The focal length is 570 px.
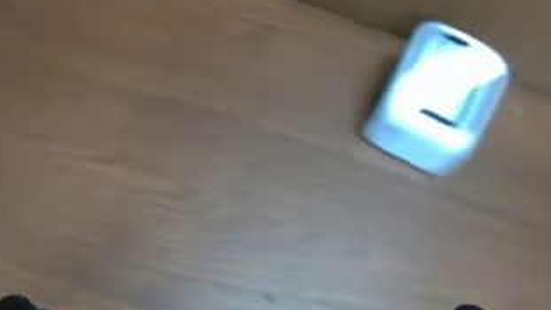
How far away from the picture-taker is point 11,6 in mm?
580

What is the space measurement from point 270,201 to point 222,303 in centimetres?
10.9

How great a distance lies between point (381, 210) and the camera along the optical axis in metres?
0.596

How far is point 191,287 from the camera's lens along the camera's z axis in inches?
20.86

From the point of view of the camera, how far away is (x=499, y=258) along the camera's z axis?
0.607 metres

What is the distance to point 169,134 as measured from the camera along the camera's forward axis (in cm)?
57.2

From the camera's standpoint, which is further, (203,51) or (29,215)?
(203,51)

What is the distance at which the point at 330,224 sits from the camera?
0.579m

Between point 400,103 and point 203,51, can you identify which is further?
point 203,51

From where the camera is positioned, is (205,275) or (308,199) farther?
(308,199)

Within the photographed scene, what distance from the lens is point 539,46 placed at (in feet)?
2.054

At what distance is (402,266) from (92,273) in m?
0.299

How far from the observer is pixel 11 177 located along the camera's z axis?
52.5 centimetres

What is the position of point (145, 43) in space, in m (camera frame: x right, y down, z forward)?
(-0.139, -0.119, 0.599)

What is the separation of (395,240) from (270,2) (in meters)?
0.296

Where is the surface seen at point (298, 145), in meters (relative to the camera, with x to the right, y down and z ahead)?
(0.023, -0.011, 0.600)

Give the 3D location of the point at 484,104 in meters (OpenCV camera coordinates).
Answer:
(0.207, -0.050, 0.576)

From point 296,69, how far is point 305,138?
0.264 ft

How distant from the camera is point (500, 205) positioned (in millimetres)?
628

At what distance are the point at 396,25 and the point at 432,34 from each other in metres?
0.099

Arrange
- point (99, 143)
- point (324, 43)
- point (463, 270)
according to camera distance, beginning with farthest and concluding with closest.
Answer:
1. point (324, 43)
2. point (463, 270)
3. point (99, 143)

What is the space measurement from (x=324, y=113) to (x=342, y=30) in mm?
109

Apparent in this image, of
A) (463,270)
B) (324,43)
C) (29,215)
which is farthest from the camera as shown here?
(324,43)
